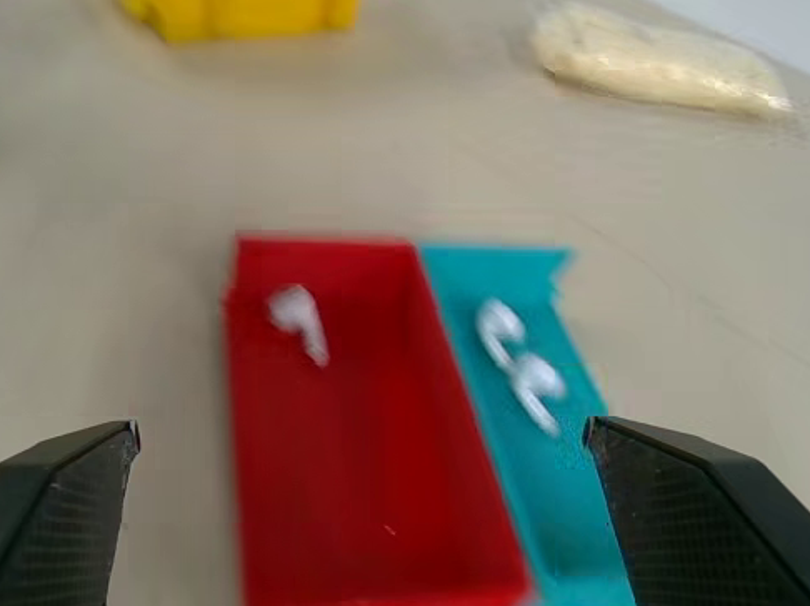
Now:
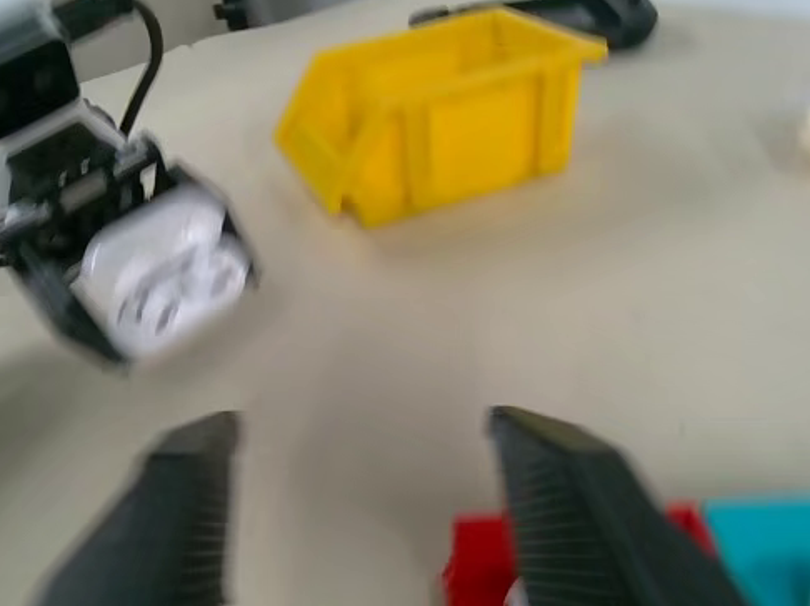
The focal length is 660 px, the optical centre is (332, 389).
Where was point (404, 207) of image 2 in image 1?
[206, 30]
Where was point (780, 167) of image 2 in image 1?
[514, 59]
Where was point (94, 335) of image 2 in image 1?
moved
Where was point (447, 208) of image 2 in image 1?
[245, 42]
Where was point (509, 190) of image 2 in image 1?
[301, 37]
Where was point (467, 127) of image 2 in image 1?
out of view
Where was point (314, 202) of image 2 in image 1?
[116, 14]
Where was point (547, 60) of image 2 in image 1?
out of view
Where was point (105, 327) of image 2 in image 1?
moved
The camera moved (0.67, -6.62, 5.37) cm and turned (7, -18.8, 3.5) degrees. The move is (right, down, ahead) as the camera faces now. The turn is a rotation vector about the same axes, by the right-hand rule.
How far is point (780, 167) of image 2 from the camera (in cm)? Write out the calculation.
Match in image 1: (514, 59)
Lens distortion: too large to triangulate
Depth by eye: about 37.7 cm
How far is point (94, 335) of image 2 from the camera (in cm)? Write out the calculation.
Match in image 1: it moved, so can't triangulate
Depth by eye: about 23.3 cm
